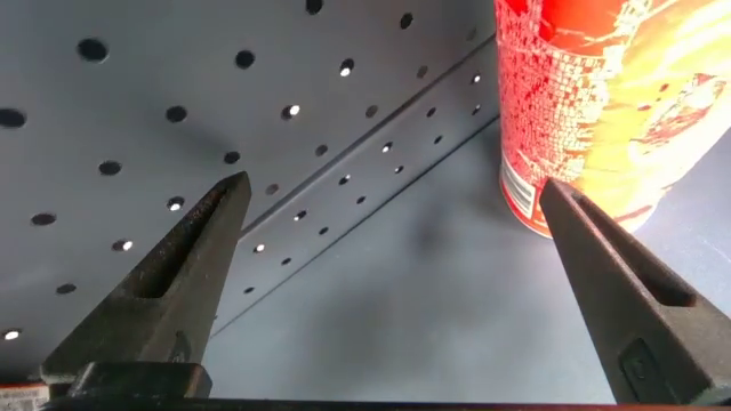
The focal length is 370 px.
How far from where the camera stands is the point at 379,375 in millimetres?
173

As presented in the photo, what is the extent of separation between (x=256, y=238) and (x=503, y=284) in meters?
0.114

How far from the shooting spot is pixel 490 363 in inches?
6.38

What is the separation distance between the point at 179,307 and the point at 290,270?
0.117m

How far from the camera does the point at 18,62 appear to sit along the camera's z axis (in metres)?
0.079

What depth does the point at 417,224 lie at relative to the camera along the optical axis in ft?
0.633

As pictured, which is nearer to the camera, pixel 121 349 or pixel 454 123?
pixel 121 349

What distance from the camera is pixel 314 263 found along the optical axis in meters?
0.202

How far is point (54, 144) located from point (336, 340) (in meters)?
0.138

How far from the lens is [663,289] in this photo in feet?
0.277

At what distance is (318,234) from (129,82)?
11.2 centimetres

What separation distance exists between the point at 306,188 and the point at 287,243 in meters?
0.035

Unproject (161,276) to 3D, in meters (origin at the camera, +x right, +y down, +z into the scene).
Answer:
(-0.047, 0.015, 0.086)

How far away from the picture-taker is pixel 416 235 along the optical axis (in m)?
0.191

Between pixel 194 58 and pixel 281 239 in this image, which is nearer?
pixel 194 58

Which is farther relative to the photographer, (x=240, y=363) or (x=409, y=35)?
(x=240, y=363)

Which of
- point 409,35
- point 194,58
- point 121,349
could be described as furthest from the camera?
point 409,35

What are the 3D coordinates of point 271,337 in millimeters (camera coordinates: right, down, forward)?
(-49, 66, 195)

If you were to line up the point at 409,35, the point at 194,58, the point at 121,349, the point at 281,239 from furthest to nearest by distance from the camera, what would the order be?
1. the point at 281,239
2. the point at 409,35
3. the point at 194,58
4. the point at 121,349

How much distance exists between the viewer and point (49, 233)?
0.112m

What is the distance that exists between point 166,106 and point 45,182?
0.125ft

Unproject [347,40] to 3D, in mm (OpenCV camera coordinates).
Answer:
(-5, -54, 117)

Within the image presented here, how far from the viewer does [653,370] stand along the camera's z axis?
0.253 feet
